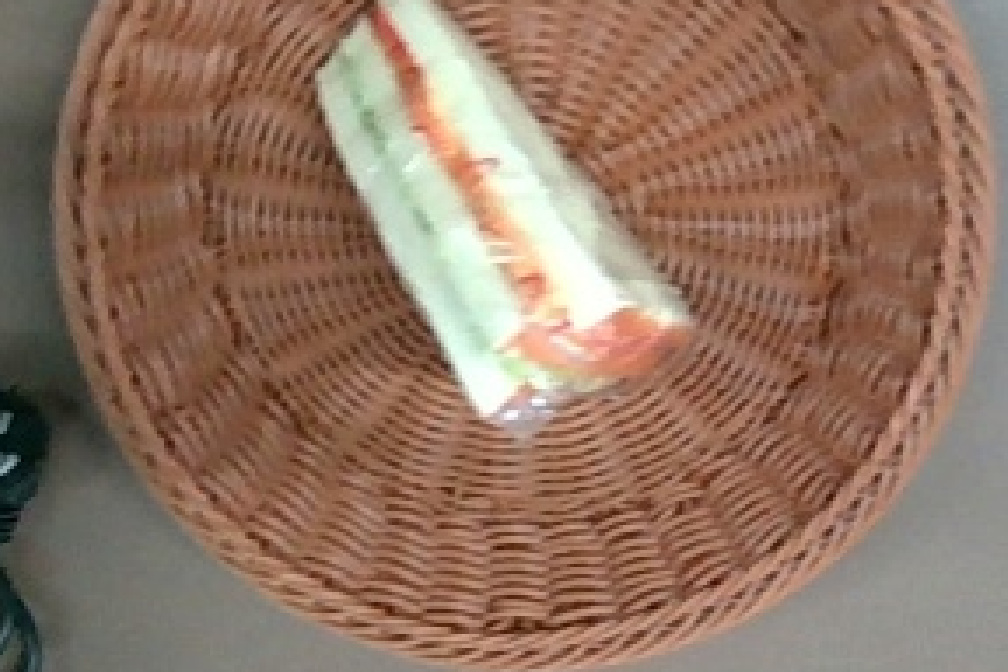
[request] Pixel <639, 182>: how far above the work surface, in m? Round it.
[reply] 0.02
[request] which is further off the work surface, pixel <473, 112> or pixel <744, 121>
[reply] pixel <473, 112>
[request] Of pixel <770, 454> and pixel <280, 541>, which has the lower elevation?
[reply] pixel <770, 454>
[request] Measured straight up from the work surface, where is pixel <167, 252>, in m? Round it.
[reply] 0.03
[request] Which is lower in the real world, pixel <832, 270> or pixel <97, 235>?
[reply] pixel <832, 270>
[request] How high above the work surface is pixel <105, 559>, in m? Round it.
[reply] 0.00
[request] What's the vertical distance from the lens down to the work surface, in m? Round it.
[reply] 0.48
